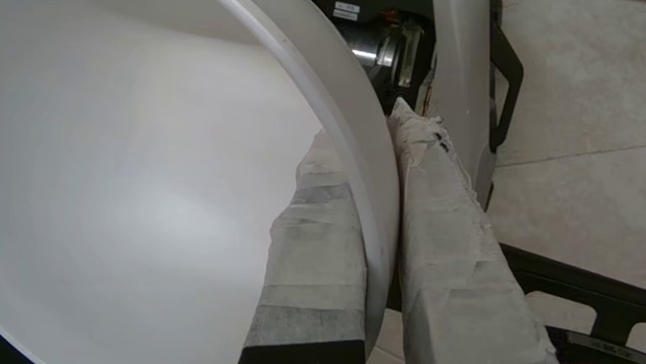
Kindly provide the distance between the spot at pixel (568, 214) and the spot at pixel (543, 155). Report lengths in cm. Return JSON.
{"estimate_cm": 14.3}

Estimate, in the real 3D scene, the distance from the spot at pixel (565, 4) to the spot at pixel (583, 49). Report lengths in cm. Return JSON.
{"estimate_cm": 9.2}

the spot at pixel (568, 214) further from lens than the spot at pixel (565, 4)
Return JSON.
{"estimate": true}

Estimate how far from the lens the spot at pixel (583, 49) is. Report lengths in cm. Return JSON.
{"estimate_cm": 98.3}

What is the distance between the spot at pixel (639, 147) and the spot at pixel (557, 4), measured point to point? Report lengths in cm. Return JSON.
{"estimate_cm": 32.3}

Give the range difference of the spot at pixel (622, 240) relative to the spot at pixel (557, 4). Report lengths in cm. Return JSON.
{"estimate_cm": 15.8}

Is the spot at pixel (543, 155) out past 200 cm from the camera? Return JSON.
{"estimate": false}

